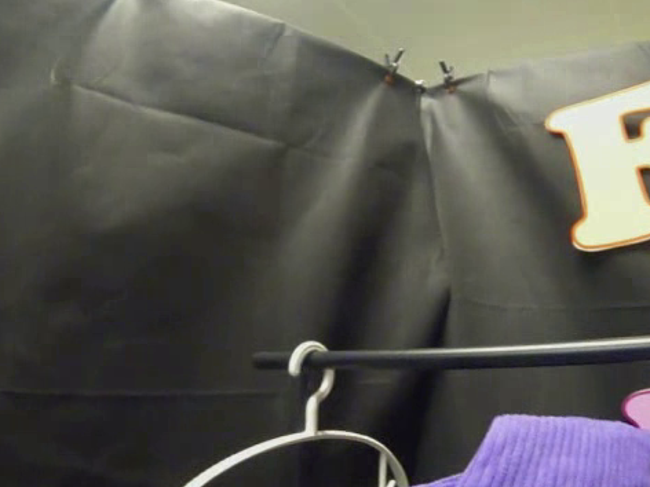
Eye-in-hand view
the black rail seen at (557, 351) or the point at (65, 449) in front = The black rail seen at (557, 351).
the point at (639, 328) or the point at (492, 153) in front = The point at (639, 328).
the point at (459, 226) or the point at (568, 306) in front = The point at (568, 306).
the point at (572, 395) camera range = 550 millimetres.
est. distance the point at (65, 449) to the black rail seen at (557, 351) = 424 millimetres.
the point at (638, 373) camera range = 487 millimetres.
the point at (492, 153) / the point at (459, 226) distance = 187 millimetres.
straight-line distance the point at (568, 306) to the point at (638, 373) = 167 millimetres.
